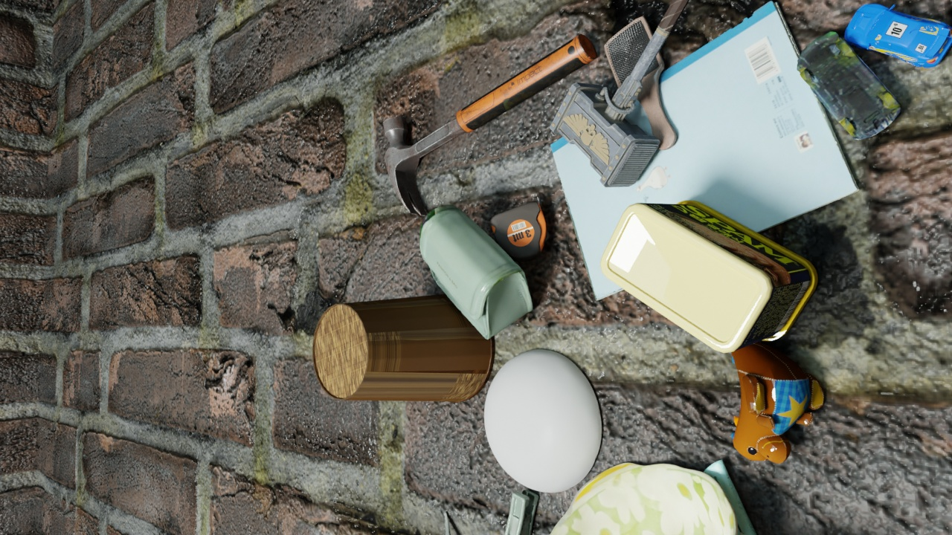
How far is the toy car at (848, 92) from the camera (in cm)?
52.3
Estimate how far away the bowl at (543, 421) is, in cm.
71.2
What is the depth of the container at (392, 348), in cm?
76.5
